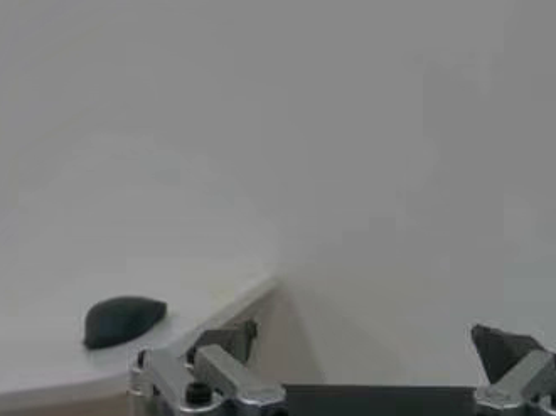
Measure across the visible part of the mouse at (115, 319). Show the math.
Physical size ≈ 8.4 cm
Endpoints: (84, 329), (165, 306)
Apparent size = √((165 − 84)² + (329 − 306)²) = 84 px
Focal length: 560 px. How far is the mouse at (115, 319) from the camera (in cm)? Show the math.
Depth = focal length × physical size / apparent size = 560 × 8.4 / 84 = 56.0 cm
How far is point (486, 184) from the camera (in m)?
0.679
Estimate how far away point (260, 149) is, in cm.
73.3
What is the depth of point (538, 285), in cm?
68.3
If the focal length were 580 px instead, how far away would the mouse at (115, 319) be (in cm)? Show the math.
Depth = focal length × physical size / apparent size = 580 × 8.4 / 84 = 58.0 cm
